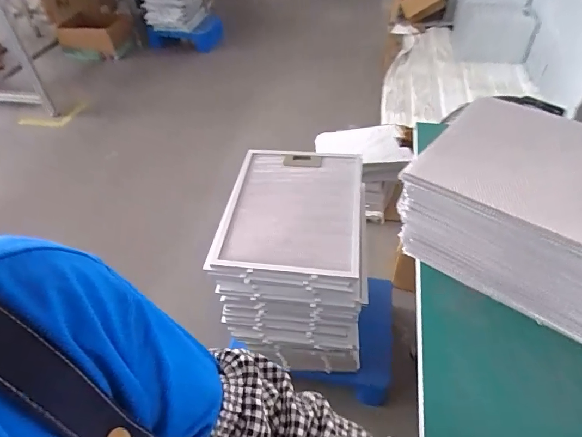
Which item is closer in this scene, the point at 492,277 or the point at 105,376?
the point at 105,376

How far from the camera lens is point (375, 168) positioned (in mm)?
1640

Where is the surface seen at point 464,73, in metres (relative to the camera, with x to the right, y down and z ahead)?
(0.962, -0.804, 2.232)

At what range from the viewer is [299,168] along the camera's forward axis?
935 millimetres

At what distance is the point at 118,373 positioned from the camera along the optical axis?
9.30 inches

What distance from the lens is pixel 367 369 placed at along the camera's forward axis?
1100mm

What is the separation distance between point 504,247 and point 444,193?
9.4 centimetres

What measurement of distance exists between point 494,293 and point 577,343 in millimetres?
104

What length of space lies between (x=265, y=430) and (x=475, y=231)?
1.100 feet

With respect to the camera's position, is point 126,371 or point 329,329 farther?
point 329,329

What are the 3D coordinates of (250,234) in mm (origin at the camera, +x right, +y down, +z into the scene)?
(-81, 31, 796)

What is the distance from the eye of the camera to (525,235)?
0.45 meters

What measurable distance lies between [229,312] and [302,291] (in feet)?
0.62

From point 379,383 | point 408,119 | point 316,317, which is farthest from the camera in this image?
point 408,119

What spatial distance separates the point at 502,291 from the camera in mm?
521

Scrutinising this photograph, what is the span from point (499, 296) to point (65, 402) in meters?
0.50

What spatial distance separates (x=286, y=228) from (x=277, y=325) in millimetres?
209

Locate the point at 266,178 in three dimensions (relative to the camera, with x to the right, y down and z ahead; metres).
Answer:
(-0.056, -0.091, 0.926)

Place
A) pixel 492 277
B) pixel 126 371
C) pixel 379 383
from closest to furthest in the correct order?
pixel 126 371 → pixel 492 277 → pixel 379 383

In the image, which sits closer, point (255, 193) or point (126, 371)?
point (126, 371)

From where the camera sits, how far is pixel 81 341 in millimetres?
220

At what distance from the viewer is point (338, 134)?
6.371 ft

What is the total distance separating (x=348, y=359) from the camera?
0.96 meters
